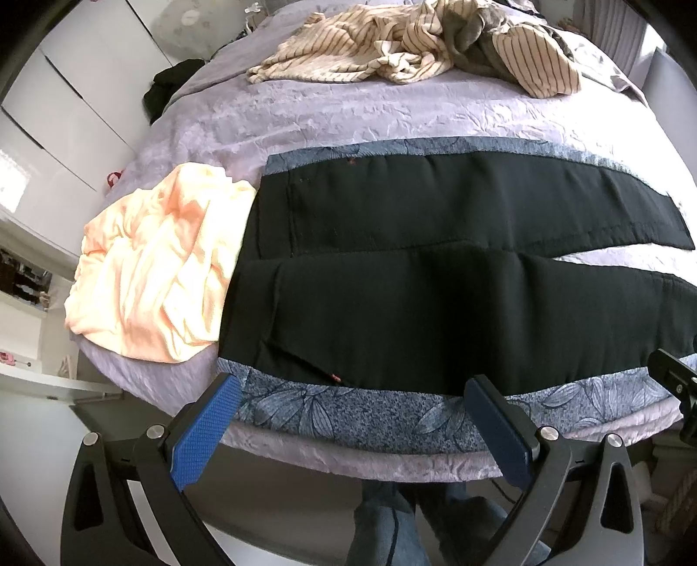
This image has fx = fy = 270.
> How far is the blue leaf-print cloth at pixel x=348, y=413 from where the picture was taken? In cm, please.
23.1 cm
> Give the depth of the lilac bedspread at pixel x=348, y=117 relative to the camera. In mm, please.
354 mm
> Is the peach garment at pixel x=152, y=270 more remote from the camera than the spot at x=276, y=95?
No
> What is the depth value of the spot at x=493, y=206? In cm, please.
25.3 cm
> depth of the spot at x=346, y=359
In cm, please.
23.9 cm
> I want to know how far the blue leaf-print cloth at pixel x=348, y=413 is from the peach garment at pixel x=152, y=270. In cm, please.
33.6 cm
